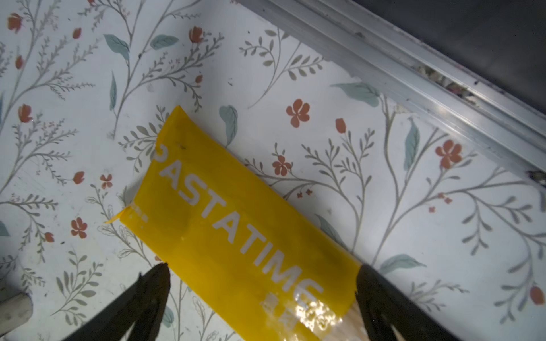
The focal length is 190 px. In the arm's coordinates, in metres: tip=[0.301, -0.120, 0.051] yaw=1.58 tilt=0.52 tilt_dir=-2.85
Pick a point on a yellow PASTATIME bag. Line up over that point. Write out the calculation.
Yellow PASTATIME bag: at (272, 274)
Spot straight below the gripper: (264, 261)
Error right in the picture ≈ 0.004 m
Error up in the picture ≈ -0.006 m
Picture right, in the arm's axes = (cos(yaw), sin(yaw)) = (cos(1.58), sin(1.58)) = (-0.009, 1.000)
Picture up, in the arm's axes = (-sin(yaw), cos(yaw)) = (-1.000, -0.009)
Move = error right × picture right + error up × picture up = 0.004 × (-0.009, 1.000) + (-0.006) × (-1.000, -0.009) = (0.006, 0.004) m
New position = tip + move = (0.301, -0.120) + (0.006, 0.004) = (0.307, -0.116) m
Length of the move = √(0.006² + 0.004²) = 0.007 m
Already lined up (within 0.02 m)? 0.007 < 0.02, so yes
